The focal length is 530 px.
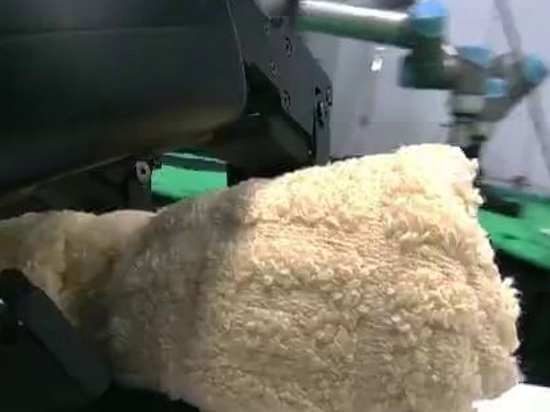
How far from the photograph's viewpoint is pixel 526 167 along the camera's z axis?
177.7 centimetres

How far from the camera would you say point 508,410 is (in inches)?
17.61

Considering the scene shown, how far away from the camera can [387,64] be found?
6.253ft

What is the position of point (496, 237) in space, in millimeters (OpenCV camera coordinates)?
(322, 47, 771)

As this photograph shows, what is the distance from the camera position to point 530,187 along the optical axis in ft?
5.828

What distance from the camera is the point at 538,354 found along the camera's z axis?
0.759 meters

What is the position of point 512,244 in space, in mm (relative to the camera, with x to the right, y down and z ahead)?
(338, 56, 754)

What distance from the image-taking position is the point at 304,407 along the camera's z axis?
0.267 ft

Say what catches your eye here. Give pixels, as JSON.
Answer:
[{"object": "fluffy towel", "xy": [328, 301]}]

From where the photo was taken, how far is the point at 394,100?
6.311 ft

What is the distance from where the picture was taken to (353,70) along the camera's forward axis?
192.9cm
